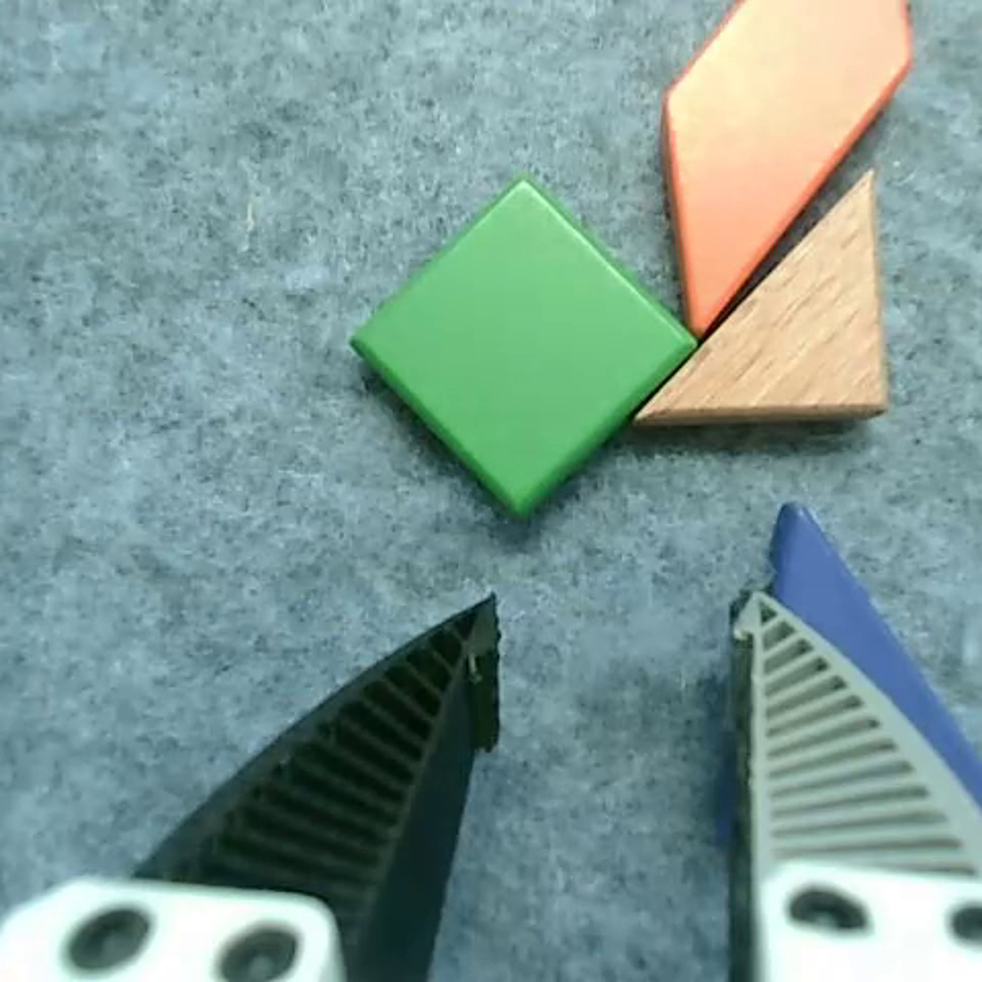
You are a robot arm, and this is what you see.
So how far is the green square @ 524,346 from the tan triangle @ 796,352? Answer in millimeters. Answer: roughly 37 mm
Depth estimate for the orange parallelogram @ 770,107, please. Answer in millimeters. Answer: roughly 130 mm
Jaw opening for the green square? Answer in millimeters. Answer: roughly 34 mm
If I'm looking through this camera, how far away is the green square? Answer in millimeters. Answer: roughly 128 mm
